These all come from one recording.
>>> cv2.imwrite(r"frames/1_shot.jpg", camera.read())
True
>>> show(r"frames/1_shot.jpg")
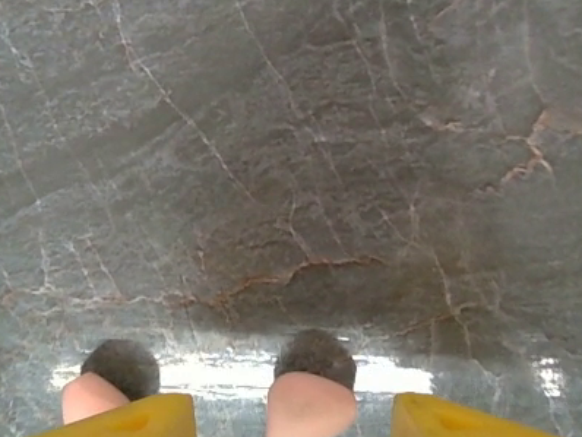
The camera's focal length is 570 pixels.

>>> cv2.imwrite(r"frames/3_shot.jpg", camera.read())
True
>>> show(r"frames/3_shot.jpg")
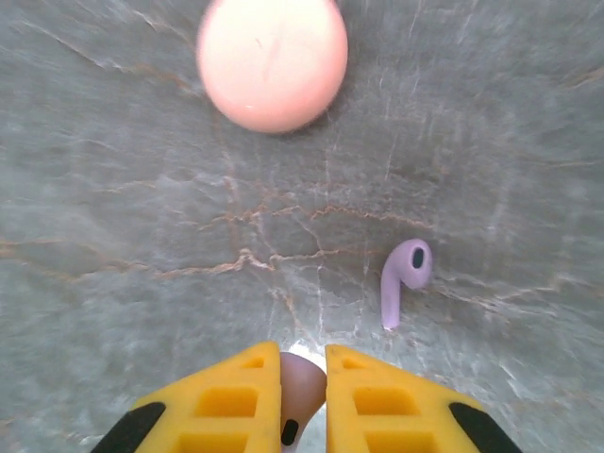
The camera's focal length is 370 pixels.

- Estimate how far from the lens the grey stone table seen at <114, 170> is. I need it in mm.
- 153mm.
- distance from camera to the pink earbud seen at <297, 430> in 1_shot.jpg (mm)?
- 101mm.
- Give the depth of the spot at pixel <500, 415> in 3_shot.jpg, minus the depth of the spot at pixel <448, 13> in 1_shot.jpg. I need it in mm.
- 31mm.
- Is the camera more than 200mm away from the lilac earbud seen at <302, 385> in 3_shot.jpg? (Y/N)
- N.
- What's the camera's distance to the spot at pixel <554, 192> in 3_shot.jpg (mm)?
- 112mm.
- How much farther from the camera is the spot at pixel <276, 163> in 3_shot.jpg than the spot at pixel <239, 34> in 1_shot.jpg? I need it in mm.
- 39mm.
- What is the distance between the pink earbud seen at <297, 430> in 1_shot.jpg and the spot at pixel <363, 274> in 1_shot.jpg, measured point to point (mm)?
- 30mm.
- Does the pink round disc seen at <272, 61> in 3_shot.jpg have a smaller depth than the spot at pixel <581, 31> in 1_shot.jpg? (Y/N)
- N.
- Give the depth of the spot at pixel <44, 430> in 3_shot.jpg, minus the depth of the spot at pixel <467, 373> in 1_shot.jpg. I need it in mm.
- 67mm.
